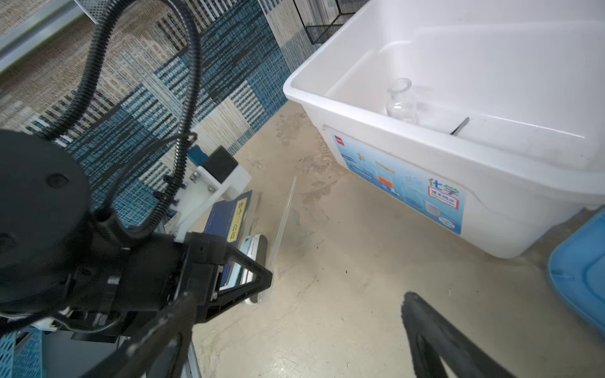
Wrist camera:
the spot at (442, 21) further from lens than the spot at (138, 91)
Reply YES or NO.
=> NO.
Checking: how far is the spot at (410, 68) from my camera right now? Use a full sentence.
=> The distance from the camera to the spot at (410, 68) is 0.365 meters.
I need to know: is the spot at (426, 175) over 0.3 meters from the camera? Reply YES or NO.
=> NO.
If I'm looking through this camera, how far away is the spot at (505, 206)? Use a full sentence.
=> Relative to the camera, the spot at (505, 206) sits at a depth of 0.162 meters.
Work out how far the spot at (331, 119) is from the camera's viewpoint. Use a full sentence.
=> The depth of the spot at (331, 119) is 0.263 meters.
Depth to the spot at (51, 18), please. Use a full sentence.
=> In this image, the depth of the spot at (51, 18) is roughly 0.375 meters.
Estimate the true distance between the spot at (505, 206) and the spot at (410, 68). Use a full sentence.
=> The distance separating the spot at (505, 206) and the spot at (410, 68) is roughly 0.289 meters.
